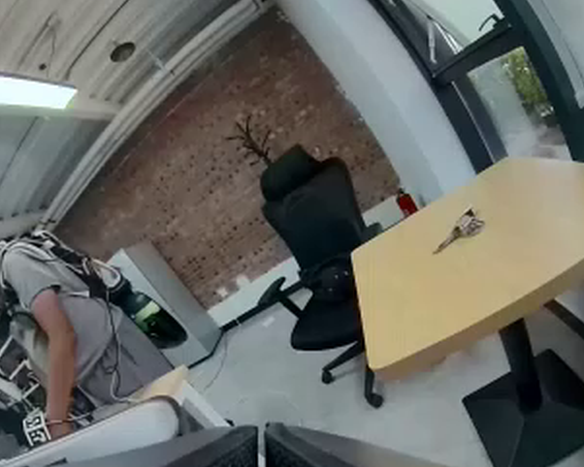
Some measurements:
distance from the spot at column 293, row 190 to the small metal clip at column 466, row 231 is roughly 1.0 m
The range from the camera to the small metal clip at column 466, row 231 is 0.6 m.
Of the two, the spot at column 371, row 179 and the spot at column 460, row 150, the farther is the spot at column 371, row 179.
